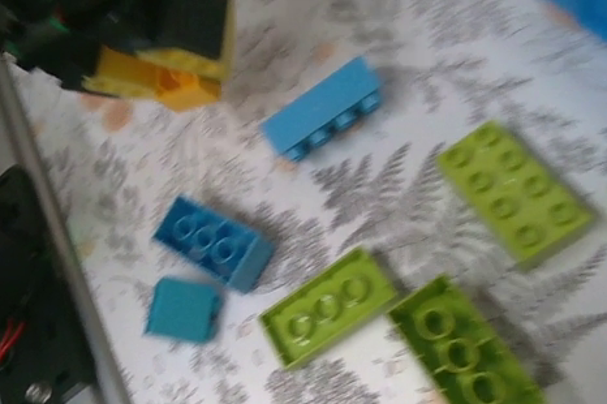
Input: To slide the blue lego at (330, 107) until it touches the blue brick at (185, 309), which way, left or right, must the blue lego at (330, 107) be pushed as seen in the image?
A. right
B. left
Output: B
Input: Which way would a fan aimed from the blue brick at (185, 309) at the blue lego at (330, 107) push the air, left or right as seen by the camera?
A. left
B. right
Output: B
